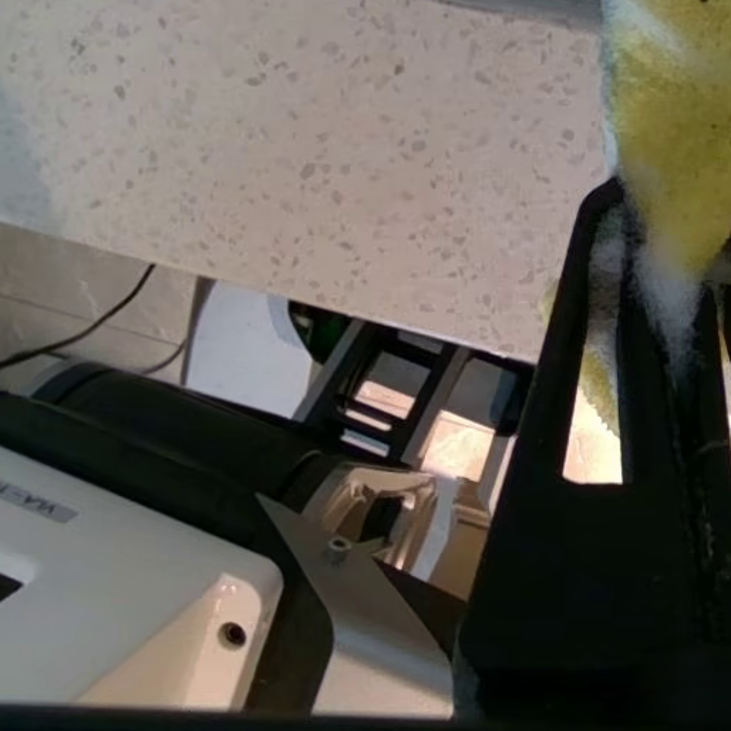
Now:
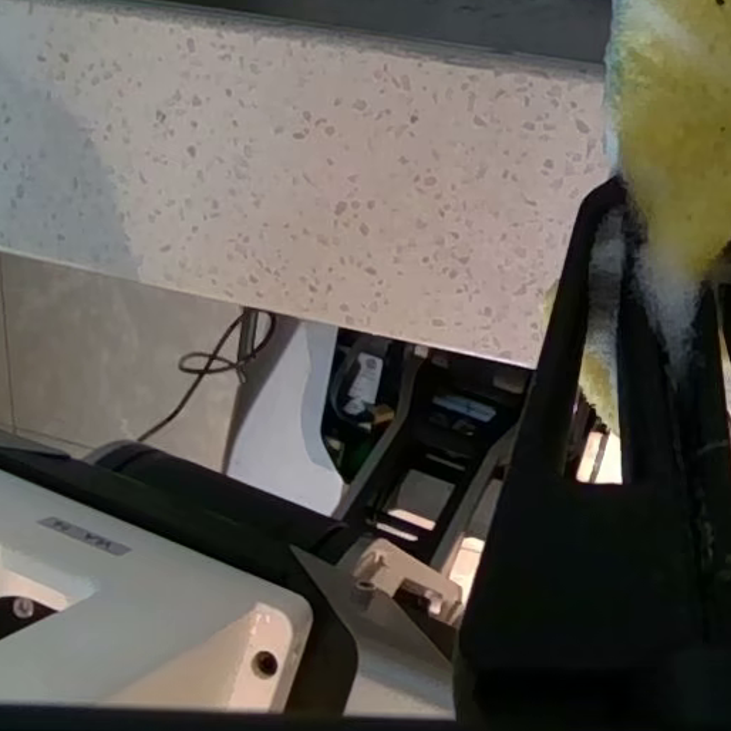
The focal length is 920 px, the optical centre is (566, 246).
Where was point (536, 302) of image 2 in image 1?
[542, 294]
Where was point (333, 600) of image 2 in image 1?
[304, 563]
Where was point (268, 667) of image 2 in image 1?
[235, 638]
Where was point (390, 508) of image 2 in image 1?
[360, 392]
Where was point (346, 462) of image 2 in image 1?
[316, 340]
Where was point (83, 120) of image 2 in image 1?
out of view
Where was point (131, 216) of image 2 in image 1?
[50, 165]
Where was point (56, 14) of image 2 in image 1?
out of view
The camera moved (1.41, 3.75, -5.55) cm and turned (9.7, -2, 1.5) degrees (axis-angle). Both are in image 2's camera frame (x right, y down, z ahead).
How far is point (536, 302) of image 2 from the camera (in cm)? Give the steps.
Same point in image 1: (542, 294)
Lens distortion: small
With the camera's turn undone = (542, 294) rotated by (-9.7, 2, -1.5) degrees = (577, 453)
Shift in y = 453 - 302 = 151 px
Pixels from centre = 453 - 246 = 207 px
Depth = (focal length * move down - pixels from centre * move ahead) / shift = (920 * 3.75 - 207 * (-5.55)) / 151 = (3450 - (-1148.85)) / 151 = 4598.85 / 151 = 30.5 cm
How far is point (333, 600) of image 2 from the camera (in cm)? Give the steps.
Same point in image 1: (304, 563)
Lens distortion: small
With the camera's turn undone = (304, 563) rotated by (-9.7, 2, -1.5) degrees = (331, 753)
Shift in y = 753 - 600 = 153 px
Pixels from centre = 753 - 246 = 507 px
Depth = (focal length * move down - pixels from centre * move ahead) / shift = (920 * 3.75 - 507 * (-5.55)) / 153 = (3450 - (-2813.85)) / 153 = 6263.85 / 153 = 40.9 cm
